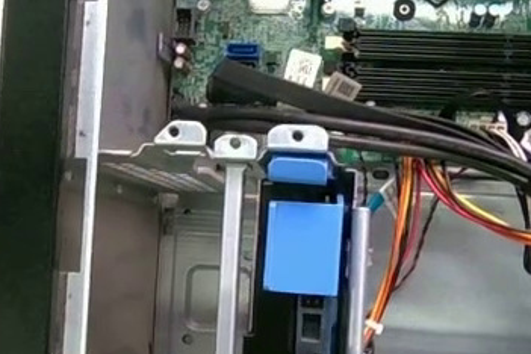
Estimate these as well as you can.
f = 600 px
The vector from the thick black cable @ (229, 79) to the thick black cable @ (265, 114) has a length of 22 millimeters.
